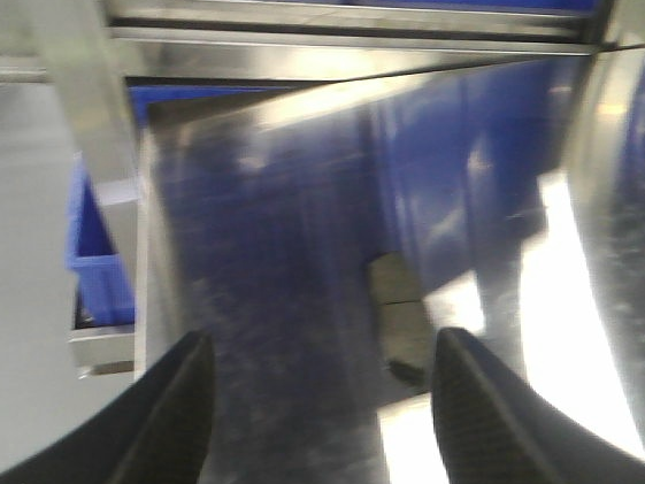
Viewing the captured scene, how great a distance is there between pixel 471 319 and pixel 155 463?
13.08 inches

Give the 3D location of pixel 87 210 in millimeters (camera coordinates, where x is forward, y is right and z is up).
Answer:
(940, -388, 52)

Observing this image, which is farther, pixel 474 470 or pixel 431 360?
pixel 431 360

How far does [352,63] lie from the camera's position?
61.9 centimetres

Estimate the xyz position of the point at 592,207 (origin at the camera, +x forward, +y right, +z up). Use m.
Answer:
(0.471, 0.224, 0.029)

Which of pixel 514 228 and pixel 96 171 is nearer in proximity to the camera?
pixel 514 228

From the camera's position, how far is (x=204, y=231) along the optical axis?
452 mm

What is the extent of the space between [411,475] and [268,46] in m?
0.439

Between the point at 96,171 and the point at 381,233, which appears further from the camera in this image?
the point at 96,171

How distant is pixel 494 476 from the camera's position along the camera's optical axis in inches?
3.22

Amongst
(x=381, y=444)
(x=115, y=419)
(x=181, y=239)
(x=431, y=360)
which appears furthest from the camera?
(x=181, y=239)

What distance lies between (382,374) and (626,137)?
0.369 m

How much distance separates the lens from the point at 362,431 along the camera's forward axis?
32.8 centimetres

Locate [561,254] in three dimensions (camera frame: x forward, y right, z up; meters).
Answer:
(0.431, 0.181, -0.010)

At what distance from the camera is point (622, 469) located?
0.070m

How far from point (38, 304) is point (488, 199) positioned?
1287 millimetres

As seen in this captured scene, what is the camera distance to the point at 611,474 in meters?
0.068

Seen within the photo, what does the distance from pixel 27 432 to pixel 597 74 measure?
4.150ft

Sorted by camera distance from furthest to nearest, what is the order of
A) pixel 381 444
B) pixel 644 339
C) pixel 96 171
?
pixel 96 171 > pixel 644 339 > pixel 381 444

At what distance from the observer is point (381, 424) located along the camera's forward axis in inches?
13.02

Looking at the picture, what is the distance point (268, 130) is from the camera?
21.79 inches

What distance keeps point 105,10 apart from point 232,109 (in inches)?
5.84

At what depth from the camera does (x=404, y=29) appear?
0.655m
